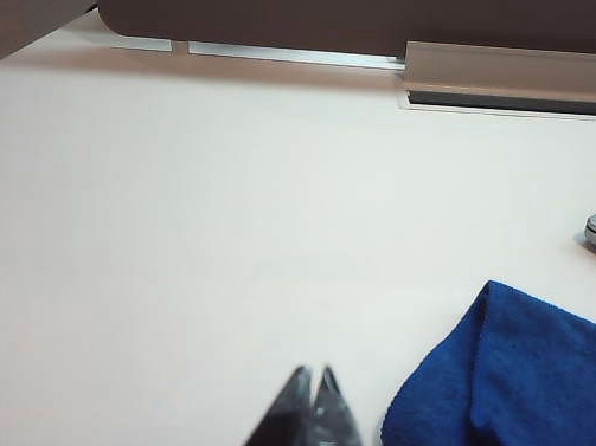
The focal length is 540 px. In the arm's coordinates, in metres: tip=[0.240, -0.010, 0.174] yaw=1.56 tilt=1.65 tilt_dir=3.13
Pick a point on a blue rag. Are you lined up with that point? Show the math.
Blue rag: at (529, 379)
Spot straight below the gripper: below the picture
Error right in the picture ≈ 0.103 m
Error up in the picture ≈ 0.144 m
Picture right, in the arm's axes = (cos(yaw), sin(yaw)) = (cos(1.56), sin(1.56)) = (0.011, 1.000)
Picture up, in the arm's axes = (-sin(yaw), cos(yaw)) = (-1.000, 0.011)
Move = error right × picture right + error up × picture up = 0.103 × (0.011, 1.000) + 0.144 × (-1.000, 0.011) = (-0.143, 0.105) m
New position = tip + move = (0.240, -0.010) + (-0.143, 0.105) = (0.097, 0.095) m
Length of the move = √((-0.143)² + 0.105²) = 0.177 m
Lined up (within 0.02 m)? 0.177 ≥ 0.02, so no
